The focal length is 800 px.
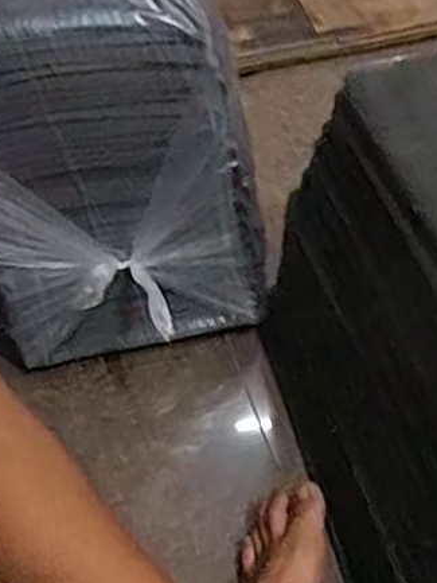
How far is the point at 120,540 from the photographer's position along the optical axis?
2.007 feet

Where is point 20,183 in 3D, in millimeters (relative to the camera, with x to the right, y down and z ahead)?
(-151, -83, 612)

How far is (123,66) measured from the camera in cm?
55.1

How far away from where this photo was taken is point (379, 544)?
690 millimetres

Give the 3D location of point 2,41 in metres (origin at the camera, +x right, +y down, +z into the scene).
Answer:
(-0.148, -0.171, 0.541)

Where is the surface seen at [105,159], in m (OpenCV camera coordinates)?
(-0.086, -0.100, 0.605)

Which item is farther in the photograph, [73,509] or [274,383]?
[274,383]

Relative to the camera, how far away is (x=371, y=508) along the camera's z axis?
699 millimetres

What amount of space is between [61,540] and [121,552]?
4.7cm

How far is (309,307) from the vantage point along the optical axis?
77.5 cm

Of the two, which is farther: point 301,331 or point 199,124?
point 301,331

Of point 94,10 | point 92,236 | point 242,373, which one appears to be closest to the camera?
point 94,10

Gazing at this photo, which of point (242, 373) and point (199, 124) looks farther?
point (242, 373)

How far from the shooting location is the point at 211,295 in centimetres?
75.0

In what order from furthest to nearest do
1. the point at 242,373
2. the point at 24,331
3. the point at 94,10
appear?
the point at 242,373 → the point at 24,331 → the point at 94,10

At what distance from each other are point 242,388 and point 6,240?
0.29 metres

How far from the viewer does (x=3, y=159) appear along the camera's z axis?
593 mm

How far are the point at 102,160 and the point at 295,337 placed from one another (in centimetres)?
28.5

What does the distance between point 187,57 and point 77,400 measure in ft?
1.31

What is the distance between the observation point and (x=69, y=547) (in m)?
0.59

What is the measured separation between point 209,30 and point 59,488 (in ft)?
1.15

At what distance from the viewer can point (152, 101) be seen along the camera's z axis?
1.894 ft

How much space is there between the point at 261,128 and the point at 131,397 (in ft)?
1.23
